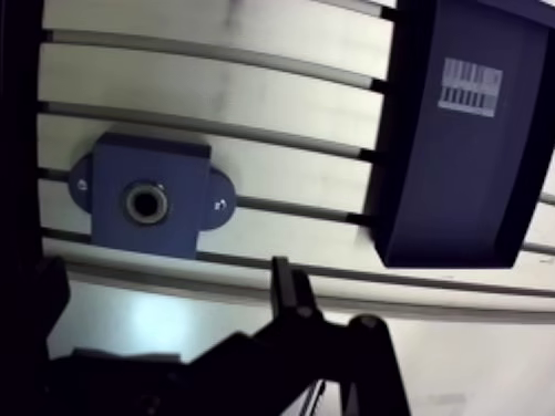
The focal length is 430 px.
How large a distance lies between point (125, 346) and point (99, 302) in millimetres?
51

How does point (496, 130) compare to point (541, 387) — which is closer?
point (496, 130)

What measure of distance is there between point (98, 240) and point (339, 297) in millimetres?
198

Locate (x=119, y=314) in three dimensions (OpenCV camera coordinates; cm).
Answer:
(-12.8, 8.7, 32.0)

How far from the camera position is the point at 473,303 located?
372 millimetres

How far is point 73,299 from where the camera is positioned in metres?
0.31

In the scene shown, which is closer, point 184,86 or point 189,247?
point 184,86

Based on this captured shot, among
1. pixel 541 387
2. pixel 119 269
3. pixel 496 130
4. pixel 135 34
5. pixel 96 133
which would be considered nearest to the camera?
pixel 135 34

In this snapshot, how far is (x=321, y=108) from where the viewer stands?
0.906ft

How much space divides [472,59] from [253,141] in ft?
0.54

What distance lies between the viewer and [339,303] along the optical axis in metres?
0.35

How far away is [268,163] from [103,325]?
0.630 ft

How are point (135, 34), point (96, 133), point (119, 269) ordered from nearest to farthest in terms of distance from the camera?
point (135, 34) < point (96, 133) < point (119, 269)

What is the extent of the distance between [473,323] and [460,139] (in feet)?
0.61

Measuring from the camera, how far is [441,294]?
1.185 feet

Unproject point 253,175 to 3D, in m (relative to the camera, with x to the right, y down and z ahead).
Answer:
(-0.017, -0.023, 0.293)

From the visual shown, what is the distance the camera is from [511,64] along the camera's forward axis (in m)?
0.27

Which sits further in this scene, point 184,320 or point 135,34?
point 184,320

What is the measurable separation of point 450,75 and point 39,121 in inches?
11.21

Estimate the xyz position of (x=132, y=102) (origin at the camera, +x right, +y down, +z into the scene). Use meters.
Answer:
(-0.094, -0.070, 0.259)

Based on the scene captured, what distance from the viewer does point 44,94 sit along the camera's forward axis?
0.813 ft

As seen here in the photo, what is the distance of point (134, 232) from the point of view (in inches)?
10.81

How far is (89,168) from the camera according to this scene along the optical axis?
266 millimetres
